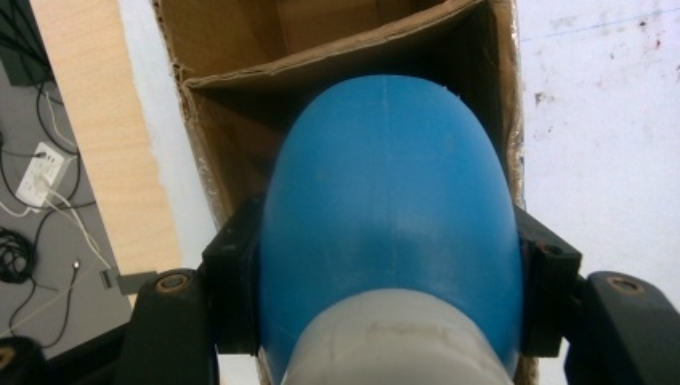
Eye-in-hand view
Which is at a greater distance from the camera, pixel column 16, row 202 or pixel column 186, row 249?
pixel column 16, row 202

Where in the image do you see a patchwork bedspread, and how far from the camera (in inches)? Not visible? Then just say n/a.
n/a

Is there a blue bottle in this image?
yes

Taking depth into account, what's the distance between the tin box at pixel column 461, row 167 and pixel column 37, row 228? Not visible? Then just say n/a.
n/a

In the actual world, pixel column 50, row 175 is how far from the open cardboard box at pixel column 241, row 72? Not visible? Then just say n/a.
approx. 50.5 in

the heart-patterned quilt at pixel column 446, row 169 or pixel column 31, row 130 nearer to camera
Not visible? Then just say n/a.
n/a

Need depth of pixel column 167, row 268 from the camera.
approx. 13.3 in

